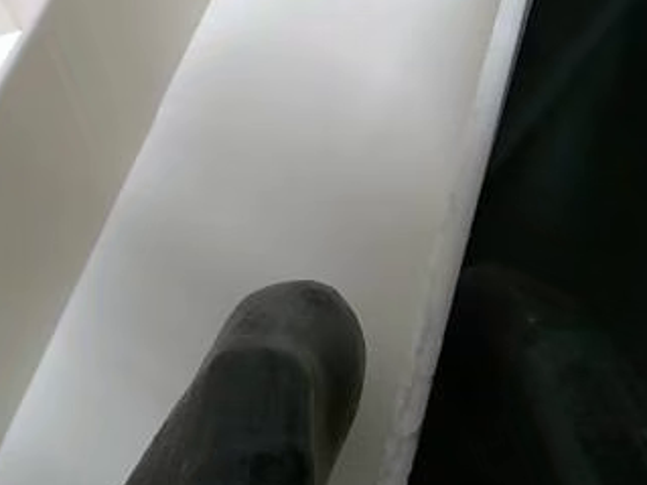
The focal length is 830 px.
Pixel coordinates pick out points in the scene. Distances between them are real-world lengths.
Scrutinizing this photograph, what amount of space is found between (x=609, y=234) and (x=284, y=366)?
6.3cm

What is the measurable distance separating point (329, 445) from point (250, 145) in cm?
7.3

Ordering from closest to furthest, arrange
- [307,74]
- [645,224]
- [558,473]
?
[558,473], [645,224], [307,74]

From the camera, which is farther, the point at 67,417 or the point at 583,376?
the point at 67,417

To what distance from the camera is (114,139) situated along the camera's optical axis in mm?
142

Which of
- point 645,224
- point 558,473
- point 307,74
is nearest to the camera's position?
point 558,473

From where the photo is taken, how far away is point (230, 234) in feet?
0.42

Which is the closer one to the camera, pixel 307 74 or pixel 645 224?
pixel 645 224

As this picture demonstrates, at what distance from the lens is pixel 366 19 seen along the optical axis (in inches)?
5.77

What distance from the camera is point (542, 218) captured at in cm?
11.7

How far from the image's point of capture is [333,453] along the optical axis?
0.08 meters

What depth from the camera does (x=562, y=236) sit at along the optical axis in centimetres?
11.5

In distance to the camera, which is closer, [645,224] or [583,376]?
[583,376]

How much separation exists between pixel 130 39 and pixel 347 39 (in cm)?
3.9

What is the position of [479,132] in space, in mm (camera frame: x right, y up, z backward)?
(20, 14, -107)

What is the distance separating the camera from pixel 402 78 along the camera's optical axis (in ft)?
0.45

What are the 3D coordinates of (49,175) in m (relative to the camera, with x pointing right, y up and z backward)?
(-0.043, 0.011, -0.130)

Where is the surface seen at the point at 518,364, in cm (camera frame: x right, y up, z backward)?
(1.7, -1.1, -7.4)

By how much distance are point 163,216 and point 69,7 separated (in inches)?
1.43

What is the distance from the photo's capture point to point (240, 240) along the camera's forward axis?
12.6 cm

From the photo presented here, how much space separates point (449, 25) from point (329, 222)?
0.04m

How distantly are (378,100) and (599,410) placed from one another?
81 millimetres

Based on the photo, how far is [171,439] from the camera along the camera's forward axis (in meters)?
0.07
